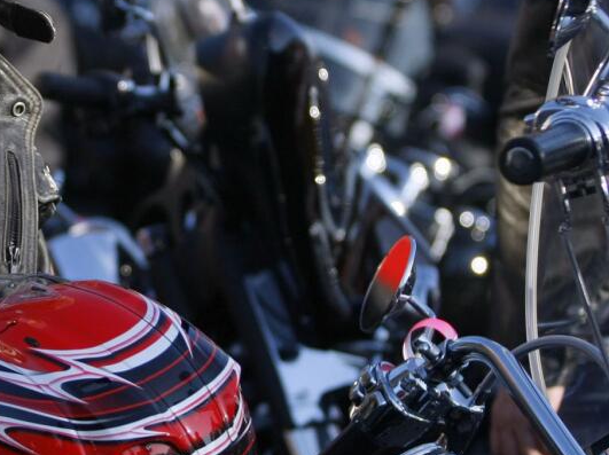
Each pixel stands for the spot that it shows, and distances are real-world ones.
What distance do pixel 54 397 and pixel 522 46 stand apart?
1.58 meters

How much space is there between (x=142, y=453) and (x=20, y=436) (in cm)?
13

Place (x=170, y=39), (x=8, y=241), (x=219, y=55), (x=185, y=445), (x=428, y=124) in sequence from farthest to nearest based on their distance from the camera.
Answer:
(x=428, y=124) → (x=170, y=39) → (x=219, y=55) → (x=8, y=241) → (x=185, y=445)

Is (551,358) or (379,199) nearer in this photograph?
(551,358)

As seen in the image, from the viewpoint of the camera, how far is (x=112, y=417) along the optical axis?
5.83ft

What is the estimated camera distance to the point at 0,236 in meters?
2.32

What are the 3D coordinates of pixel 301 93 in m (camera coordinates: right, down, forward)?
(-0.01, -0.27, 3.38)

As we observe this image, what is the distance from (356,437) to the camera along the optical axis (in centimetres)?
209

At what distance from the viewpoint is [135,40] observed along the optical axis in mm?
4201

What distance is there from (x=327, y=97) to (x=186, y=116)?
1.35ft

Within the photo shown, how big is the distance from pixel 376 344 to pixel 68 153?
2.70 m

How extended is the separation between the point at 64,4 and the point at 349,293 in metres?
4.70

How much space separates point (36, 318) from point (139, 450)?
8.0 inches

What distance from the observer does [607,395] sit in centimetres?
214

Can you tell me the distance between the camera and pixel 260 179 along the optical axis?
137 inches

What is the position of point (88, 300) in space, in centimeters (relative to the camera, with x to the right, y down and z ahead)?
(-25, 9, 191)

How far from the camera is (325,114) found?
11.2 ft

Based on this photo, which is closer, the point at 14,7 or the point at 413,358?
the point at 413,358

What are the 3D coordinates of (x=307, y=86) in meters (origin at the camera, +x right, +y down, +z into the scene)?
(0.01, -0.29, 3.38)

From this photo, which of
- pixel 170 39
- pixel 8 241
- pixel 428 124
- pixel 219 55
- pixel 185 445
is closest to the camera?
pixel 185 445

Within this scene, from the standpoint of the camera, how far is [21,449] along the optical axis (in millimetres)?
1754

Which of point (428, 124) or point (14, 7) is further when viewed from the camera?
point (428, 124)

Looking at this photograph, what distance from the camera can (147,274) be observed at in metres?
3.78
